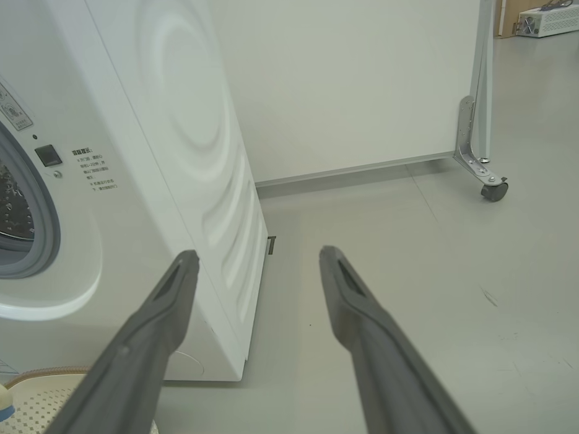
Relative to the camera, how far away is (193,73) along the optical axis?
47.3cm

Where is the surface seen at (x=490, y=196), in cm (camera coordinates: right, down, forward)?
(53.1, -5.5, 85.6)

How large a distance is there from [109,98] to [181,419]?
20.67 inches

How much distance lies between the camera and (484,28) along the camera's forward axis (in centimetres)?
74.4

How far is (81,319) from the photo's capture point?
1.435ft

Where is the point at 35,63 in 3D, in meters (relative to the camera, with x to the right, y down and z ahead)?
(-0.217, -0.132, 0.235)

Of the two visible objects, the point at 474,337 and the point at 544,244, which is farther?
the point at 544,244

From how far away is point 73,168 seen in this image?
0.956 ft

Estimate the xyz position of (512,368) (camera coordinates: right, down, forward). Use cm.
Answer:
(35.3, 24.1, 50.7)

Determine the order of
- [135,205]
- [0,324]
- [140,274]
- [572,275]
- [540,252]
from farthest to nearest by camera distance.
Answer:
[540,252]
[572,275]
[0,324]
[140,274]
[135,205]

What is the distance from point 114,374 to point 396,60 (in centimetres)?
91.7

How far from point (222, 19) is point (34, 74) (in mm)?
627

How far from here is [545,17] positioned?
83.25 inches

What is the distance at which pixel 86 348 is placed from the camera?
0.485 metres

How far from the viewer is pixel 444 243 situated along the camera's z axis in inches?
30.13

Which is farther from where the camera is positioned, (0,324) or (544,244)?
(544,244)

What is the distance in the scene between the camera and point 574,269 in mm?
638

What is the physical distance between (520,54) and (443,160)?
151.1cm

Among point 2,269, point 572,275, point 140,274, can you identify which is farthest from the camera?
point 572,275

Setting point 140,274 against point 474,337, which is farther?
point 474,337

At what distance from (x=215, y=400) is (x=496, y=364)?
472 millimetres

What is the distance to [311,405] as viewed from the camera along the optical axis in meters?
0.506

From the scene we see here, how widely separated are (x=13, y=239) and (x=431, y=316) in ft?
2.514
